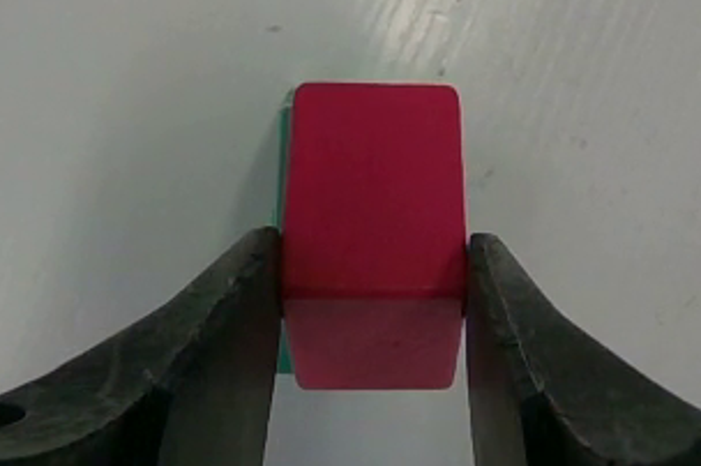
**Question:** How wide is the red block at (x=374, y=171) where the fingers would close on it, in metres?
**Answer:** approx. 0.028 m

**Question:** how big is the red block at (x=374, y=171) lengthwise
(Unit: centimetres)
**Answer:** approx. 5.6 cm

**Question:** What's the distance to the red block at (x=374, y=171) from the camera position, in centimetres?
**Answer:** approx. 14.8 cm

